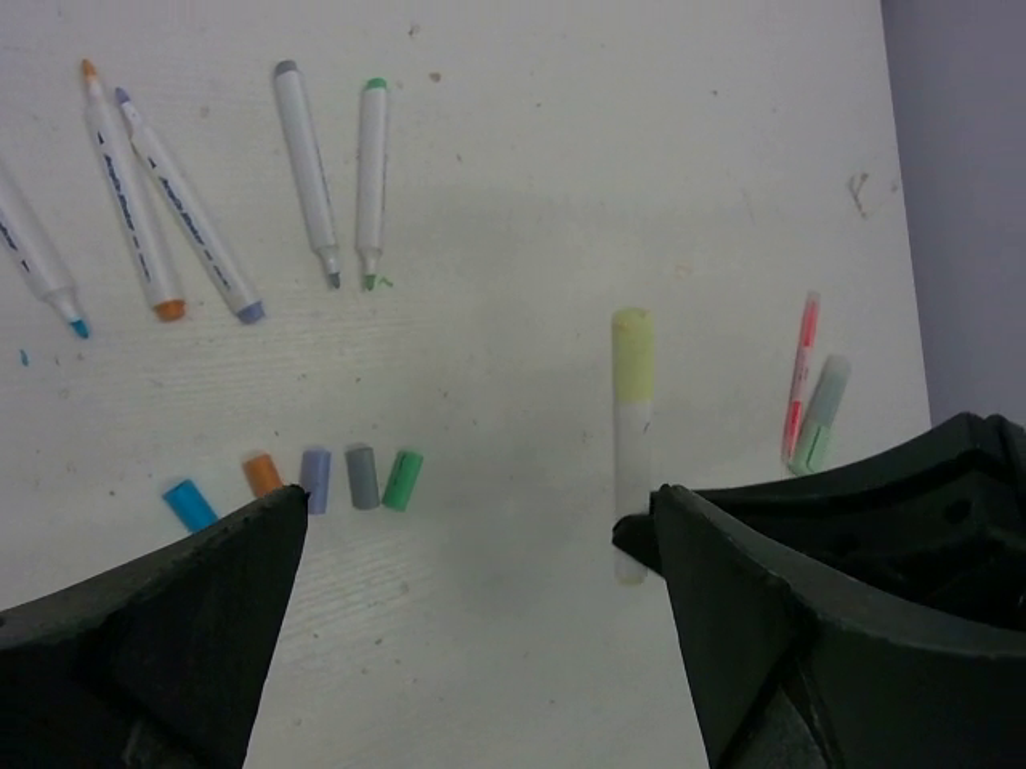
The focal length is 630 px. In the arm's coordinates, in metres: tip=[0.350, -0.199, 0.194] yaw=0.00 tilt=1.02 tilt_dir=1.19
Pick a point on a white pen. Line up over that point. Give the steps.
White pen: pixel (204, 239)
Going straight down, the gripper lands at: (308, 461)
Gap right in the image: about -0.050 m
Gap up in the image: about 0.100 m
Image right, in the arm's axes = (cos(yaw), sin(yaw)) = (cos(0.00), sin(0.00)) = (1.000, 0.000)
Image up, in the arm's axes = (-sin(yaw), cos(yaw)) = (0.000, 1.000)
Move = gap right * image right + gap up * image up = -0.050 * (1.000, 0.000) + 0.100 * (0.000, 1.000) = (-0.050, 0.100) m
Goal = tip + move = (0.350, -0.199) + (-0.050, 0.100) = (0.300, -0.099) m
Distance to move = sqrt((-0.050)^2 + 0.100^2) = 0.112 m
Already lined up (within 0.02 m)? 0.112 >= 0.02, so no
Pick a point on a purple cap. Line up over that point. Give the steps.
Purple cap: pixel (315, 471)
Going straight down, the gripper lands at: (308, 461)
Gap right in the image: about 0.003 m
Gap up in the image: about -0.005 m
Image right, in the arm's axes = (cos(yaw), sin(yaw)) = (cos(0.00), sin(0.00)) = (1.000, 0.000)
Image up, in the arm's axes = (-sin(yaw), cos(yaw)) = (0.000, 1.000)
Move = gap right * image right + gap up * image up = 0.003 * (1.000, 0.000) + (-0.005) * (0.000, 1.000) = (0.003, -0.005) m
Goal = tip + move = (0.350, -0.199) + (0.003, -0.005) = (0.353, -0.204) m
Distance to move = sqrt(0.003^2 + (-0.005)^2) = 0.006 m
Already lined up (within 0.02 m)? 0.006 < 0.02, so yes
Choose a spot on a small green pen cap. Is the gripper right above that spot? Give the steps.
Small green pen cap: pixel (407, 460)
Going straight down, the gripper lands at: (308, 461)
Gap right in the image: about 0.051 m
Gap up in the image: about -0.001 m
Image right, in the arm's axes = (cos(yaw), sin(yaw)) = (cos(0.00), sin(0.00)) = (1.000, 0.000)
Image up, in the arm's axes = (-sin(yaw), cos(yaw)) = (0.000, 1.000)
Move = gap right * image right + gap up * image up = 0.051 * (1.000, 0.000) + (-0.001) * (0.000, 1.000) = (0.051, -0.001) m
Goal = tip + move = (0.350, -0.199) + (0.051, -0.001) = (0.401, -0.200) m
Distance to move = sqrt(0.051^2 + (-0.001)^2) = 0.051 m
Lined up (within 0.02 m)? 0.051 >= 0.02, so no
